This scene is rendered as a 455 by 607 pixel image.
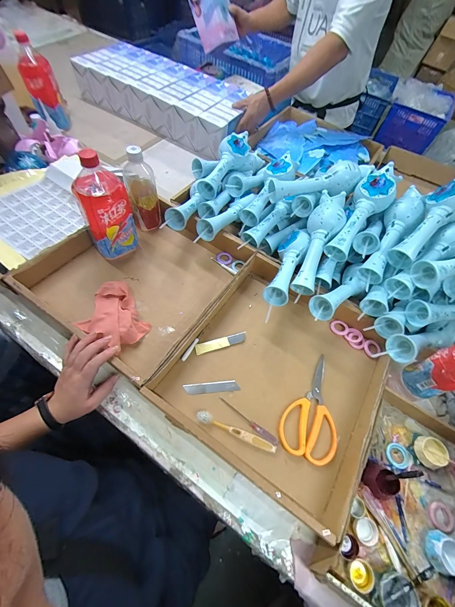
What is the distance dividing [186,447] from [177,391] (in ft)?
0.299

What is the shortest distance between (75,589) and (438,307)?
2.021ft

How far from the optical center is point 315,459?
423mm

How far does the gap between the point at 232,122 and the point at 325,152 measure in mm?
310

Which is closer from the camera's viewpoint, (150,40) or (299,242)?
(299,242)

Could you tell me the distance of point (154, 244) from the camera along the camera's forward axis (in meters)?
0.625

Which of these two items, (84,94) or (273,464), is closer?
(273,464)

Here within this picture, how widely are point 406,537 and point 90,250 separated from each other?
2.540ft

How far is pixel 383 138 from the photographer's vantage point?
183.2 centimetres

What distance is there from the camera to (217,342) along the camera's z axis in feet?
1.690

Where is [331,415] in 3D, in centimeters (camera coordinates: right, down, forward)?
(18.4, 19.8, 46.0)

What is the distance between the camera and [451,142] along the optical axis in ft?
5.826

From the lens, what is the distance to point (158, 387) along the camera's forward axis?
18.25 inches

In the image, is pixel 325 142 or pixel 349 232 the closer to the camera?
pixel 349 232

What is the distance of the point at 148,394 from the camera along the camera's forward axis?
1.351 ft

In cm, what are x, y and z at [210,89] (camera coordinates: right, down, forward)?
(-5.8, -71.3, 86.1)

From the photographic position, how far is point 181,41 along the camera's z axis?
1109 mm

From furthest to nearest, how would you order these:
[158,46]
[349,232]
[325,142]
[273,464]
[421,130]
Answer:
1. [158,46]
2. [421,130]
3. [325,142]
4. [349,232]
5. [273,464]

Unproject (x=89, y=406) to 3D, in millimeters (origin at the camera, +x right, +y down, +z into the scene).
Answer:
(-221, 165, 416)

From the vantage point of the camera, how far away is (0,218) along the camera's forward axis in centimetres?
54.6

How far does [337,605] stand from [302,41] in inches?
57.45

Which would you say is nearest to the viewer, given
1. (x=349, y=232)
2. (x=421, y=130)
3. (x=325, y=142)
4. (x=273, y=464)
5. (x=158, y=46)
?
(x=273, y=464)

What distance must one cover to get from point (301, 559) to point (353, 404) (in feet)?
0.805
